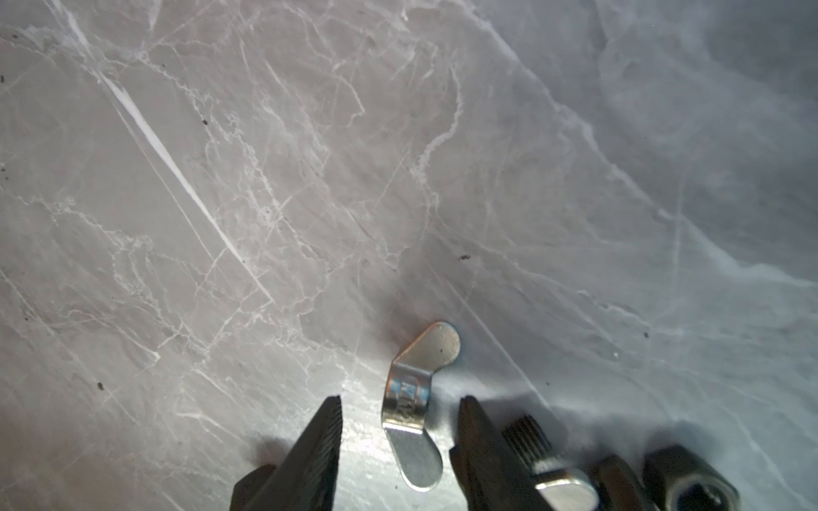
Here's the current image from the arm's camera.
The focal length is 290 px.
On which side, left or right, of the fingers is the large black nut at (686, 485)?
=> Right.
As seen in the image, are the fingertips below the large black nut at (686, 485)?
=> No.
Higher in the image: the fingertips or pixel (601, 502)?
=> The fingertips.
